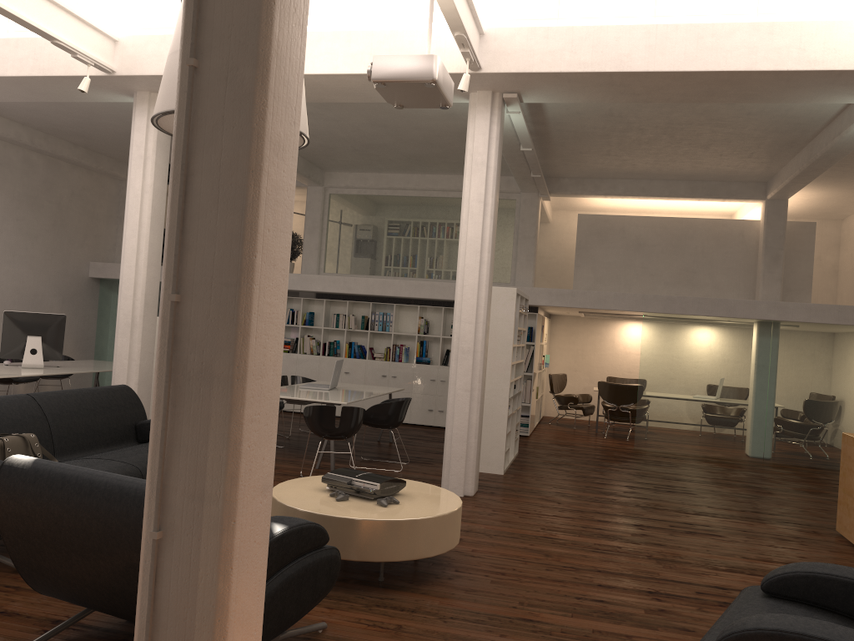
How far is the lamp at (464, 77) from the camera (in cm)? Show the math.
Edges: (467, 60), (463, 92)
True span ≈ 34.6 cm
Span in the image = √((467 - 463)² + (92 - 60)²) = 32 px
Focal length ≈ 740 px
Distance = focal length × true span / span in the image = 740 × 34.6 / 32 = 800.1 cm
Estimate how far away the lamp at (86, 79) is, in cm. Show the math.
Edges: (90, 66), (78, 90)
True span ≈ 33.0 cm
Span in the image = √((90 - 78)² + (90 - 66)²) = 27 px
Distance = focal length × true span / span in the image = 740 × 33.0 / 27 = 904.4 cm
